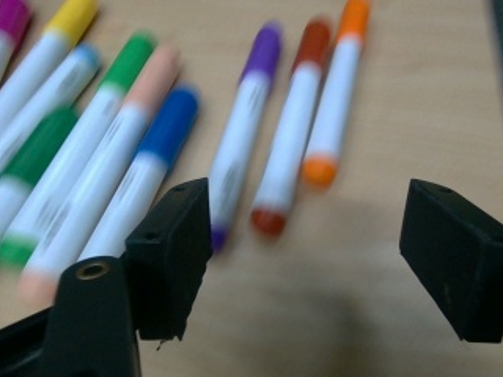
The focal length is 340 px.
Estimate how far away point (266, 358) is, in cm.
11.8
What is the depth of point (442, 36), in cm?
20.7
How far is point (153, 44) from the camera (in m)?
0.195
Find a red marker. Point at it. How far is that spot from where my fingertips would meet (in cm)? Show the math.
Where the fingertips would meet: pixel (300, 208), depth: about 11.2 cm
Red marker: pixel (291, 131), depth: about 15.7 cm
Forward = object depth - fingertip depth = 15.7 - 11.2 = 4.5 cm
Right of the fingertips: about 0.0 cm
Down from the fingertips: about -3.3 cm
Distance = sqrt(forward^2 + right^2 + down^2) = sqrt(4.5^2 + 0.0^2 + (-3.3)^2) = 5.6 cm
